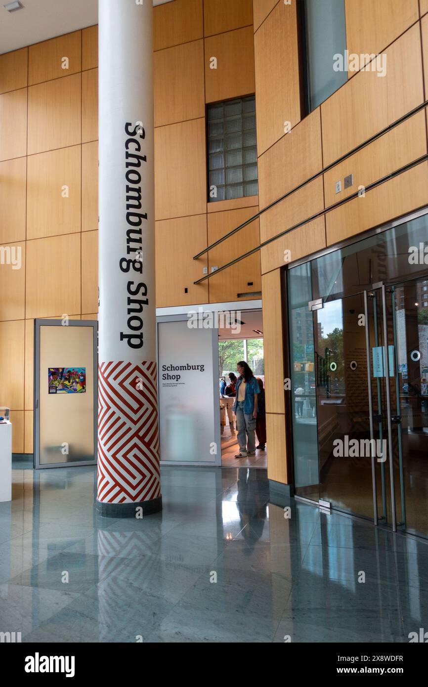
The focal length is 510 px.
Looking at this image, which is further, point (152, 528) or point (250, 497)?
point (250, 497)

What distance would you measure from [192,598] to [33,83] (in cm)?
1135

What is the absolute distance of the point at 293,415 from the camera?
20.4 feet

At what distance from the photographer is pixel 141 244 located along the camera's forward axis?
5.87 meters

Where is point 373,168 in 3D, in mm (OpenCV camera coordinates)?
(1471, -1617, 4703)

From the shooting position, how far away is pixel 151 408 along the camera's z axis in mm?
5840

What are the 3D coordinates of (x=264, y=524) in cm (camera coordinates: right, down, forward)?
(51, 183, 514)

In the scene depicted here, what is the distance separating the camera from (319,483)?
574 cm

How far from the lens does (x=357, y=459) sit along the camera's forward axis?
510 cm

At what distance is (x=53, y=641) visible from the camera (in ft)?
9.36

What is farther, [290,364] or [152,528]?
[290,364]

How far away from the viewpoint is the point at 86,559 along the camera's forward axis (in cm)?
427

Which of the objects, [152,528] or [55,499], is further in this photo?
[55,499]

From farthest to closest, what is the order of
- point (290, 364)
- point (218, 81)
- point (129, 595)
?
1. point (218, 81)
2. point (290, 364)
3. point (129, 595)

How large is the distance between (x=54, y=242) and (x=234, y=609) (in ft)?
29.8

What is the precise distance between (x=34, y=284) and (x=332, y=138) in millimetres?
7459

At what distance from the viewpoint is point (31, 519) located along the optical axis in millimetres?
5641

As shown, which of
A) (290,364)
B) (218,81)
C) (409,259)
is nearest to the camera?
(409,259)

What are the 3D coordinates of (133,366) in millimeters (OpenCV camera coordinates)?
(-906, 263, 5711)

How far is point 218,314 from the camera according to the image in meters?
9.19

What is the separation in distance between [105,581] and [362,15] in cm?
547
